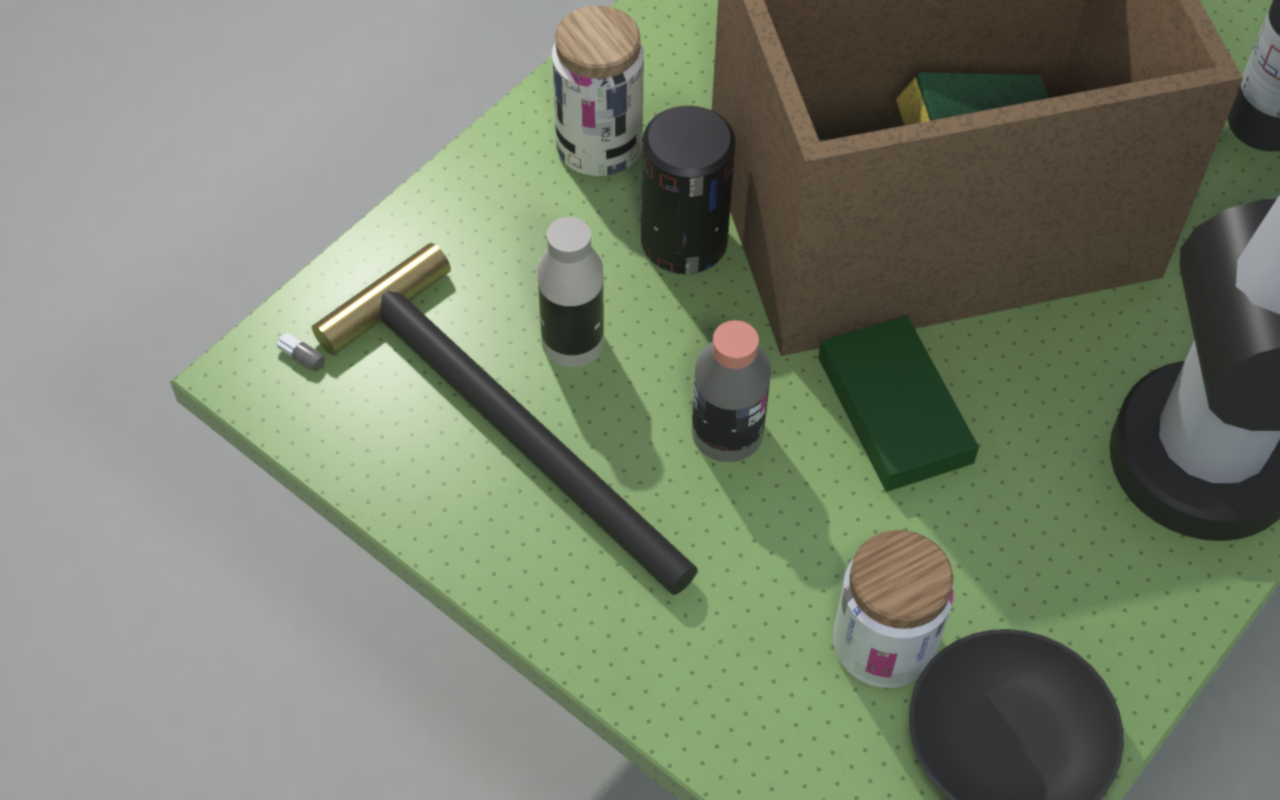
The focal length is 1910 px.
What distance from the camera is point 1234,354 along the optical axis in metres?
1.153

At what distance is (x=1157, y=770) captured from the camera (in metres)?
1.880

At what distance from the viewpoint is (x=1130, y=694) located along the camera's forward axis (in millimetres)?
1254

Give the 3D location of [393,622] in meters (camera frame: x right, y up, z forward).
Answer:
(-0.253, -0.228, 1.960)

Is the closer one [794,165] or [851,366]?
[794,165]

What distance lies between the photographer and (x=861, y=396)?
135.0cm

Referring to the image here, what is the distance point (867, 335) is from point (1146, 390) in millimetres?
199

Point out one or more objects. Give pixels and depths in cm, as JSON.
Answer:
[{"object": "jar", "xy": [598, 90], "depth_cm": 139.8}, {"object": "can", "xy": [686, 188], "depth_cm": 134.6}]

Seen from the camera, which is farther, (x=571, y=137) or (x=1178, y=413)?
(x=571, y=137)

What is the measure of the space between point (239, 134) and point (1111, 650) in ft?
4.592

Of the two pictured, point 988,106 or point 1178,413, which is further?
point 988,106

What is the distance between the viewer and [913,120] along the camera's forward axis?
137.6cm

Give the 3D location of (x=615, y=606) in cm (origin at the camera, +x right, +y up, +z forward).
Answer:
(-1.6, -13.9, 128.5)

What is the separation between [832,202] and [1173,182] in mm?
260

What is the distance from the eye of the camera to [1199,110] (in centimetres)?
127.2

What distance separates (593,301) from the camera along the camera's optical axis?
133.3 cm

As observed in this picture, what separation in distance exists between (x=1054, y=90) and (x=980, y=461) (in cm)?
35.1

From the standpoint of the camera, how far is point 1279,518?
1.320 meters
